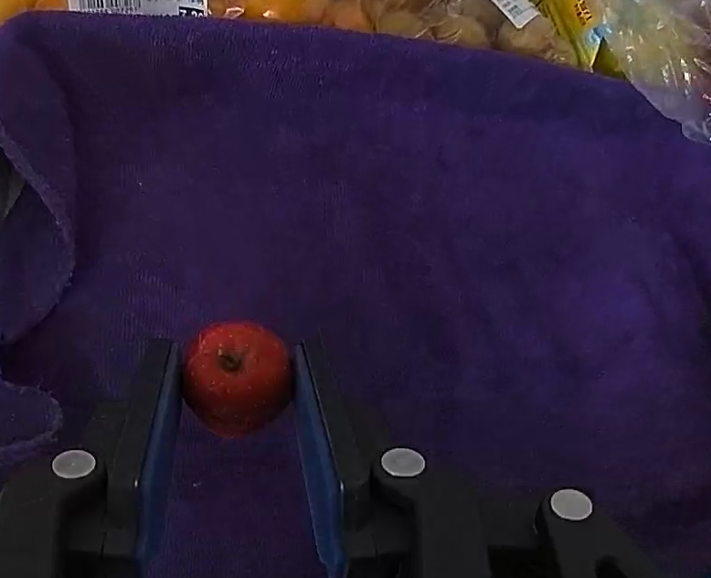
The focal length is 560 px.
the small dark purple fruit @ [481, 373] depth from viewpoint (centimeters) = Small dark purple fruit not visible
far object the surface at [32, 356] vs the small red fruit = surface at [32, 356]
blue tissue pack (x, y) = Blue tissue pack not found
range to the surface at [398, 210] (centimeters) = 20.0
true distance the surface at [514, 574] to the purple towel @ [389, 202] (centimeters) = 14.6
